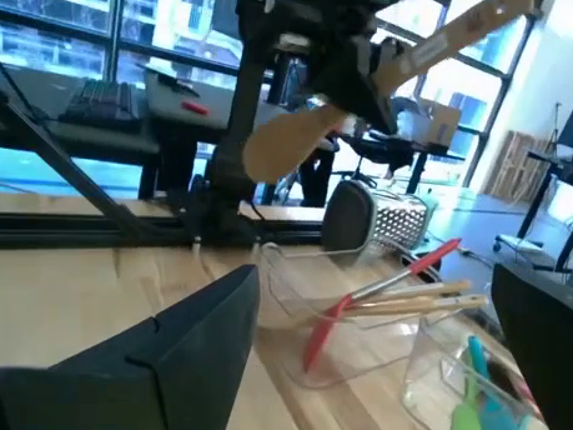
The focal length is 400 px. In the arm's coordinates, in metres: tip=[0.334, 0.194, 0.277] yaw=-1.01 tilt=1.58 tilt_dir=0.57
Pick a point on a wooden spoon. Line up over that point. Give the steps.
Wooden spoon: pixel (468, 26)
Where the gripper would land: below the image
Offset right in the image ≈ 0.065 m
Offset up in the image ≈ 0.248 m
Image right, in the arm's axes = (cos(yaw), sin(yaw)) = (cos(-1.01), sin(-1.01)) = (0.532, -0.847)
Image up, in the arm's axes = (-sin(yaw), cos(yaw)) = (0.847, 0.532)
Move = offset right × image right + offset up × image up = 0.065 × (0.532, -0.847) + 0.248 × (0.847, 0.532) = (0.245, 0.077) m
Target = tip + move = (0.334, 0.194) + (0.245, 0.077) = (0.579, 0.271) m
Distance to move = √(0.245² + 0.077²) = 0.257 m
Lined up before the move (within 0.02 m)? 0.257 ≥ 0.02, so no
